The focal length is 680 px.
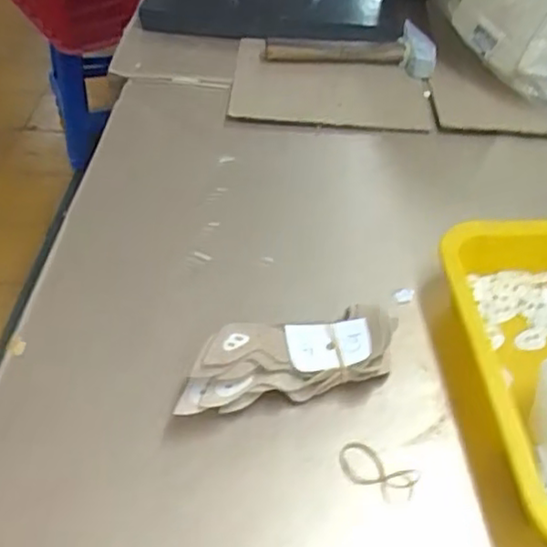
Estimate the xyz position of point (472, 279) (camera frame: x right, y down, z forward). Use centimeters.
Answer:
(15.0, 0.4, 50.3)

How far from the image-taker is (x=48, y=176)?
67.95 inches

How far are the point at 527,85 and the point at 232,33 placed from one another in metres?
0.335

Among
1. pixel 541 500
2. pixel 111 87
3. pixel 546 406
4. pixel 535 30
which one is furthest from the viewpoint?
pixel 111 87

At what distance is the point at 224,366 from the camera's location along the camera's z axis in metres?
0.410

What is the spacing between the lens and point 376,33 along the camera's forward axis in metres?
0.762

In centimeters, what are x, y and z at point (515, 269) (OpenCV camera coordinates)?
(18.5, -0.3, 51.1)

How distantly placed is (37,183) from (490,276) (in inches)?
56.24

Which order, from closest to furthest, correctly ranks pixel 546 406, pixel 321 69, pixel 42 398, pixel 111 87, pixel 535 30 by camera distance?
pixel 546 406
pixel 42 398
pixel 535 30
pixel 321 69
pixel 111 87

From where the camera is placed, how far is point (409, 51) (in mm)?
738

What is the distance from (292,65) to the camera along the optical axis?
726 mm

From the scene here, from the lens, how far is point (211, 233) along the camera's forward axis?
556 millimetres

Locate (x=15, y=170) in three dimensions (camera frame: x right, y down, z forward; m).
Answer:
(-0.662, -0.264, 1.774)

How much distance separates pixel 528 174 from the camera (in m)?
0.634

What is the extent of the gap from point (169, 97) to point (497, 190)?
1.103 ft

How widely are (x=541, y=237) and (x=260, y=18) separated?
42.5 cm

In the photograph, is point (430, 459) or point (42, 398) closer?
point (430, 459)

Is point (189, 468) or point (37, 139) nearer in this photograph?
point (189, 468)

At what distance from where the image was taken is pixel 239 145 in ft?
2.116

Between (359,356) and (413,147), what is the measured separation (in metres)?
0.297

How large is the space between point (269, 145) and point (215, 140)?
52 mm

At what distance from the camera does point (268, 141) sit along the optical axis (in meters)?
0.656
